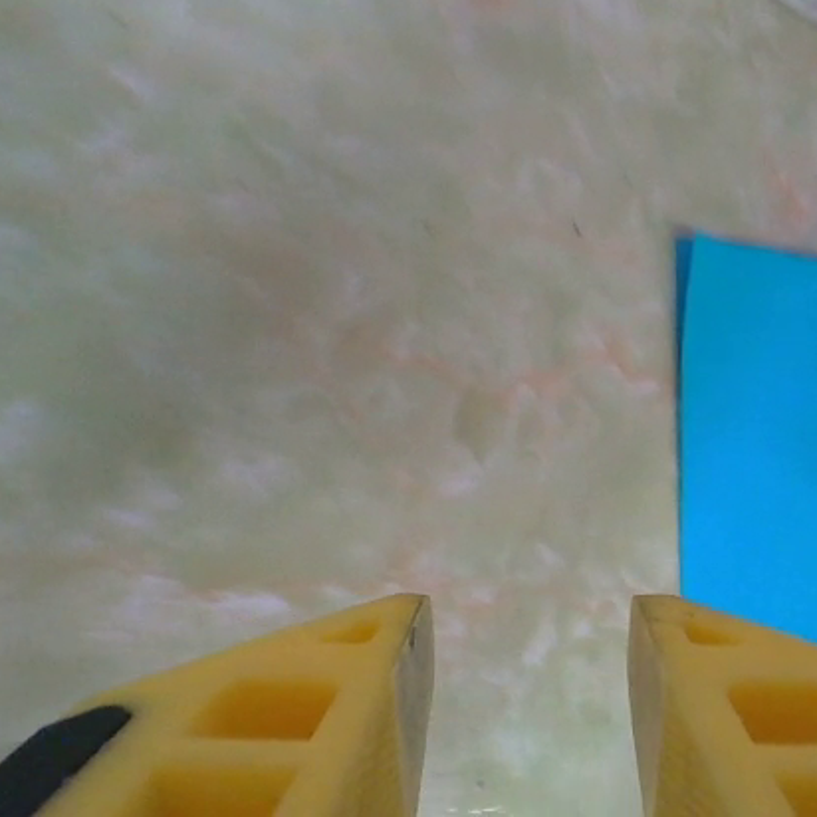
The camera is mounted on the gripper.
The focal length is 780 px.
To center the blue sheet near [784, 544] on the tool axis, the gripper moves 0.090 meters right and 0.127 meters down.
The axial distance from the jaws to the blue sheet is 0.141 meters.
